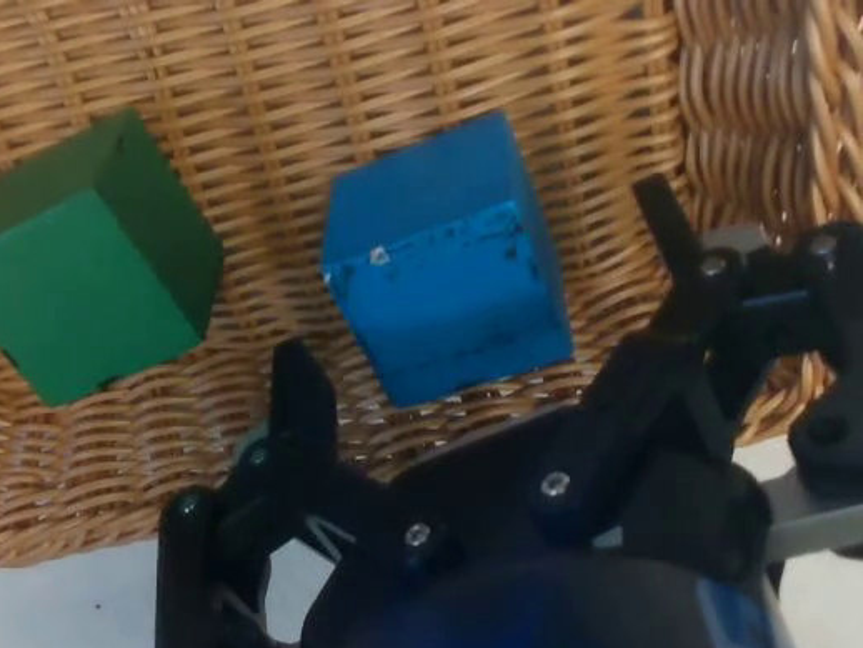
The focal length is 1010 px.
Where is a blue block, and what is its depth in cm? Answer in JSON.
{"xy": [442, 275], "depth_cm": 24.5}
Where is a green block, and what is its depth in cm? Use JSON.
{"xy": [84, 259], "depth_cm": 25.1}
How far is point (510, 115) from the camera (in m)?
0.278
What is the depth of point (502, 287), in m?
0.246
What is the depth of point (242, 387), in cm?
32.2
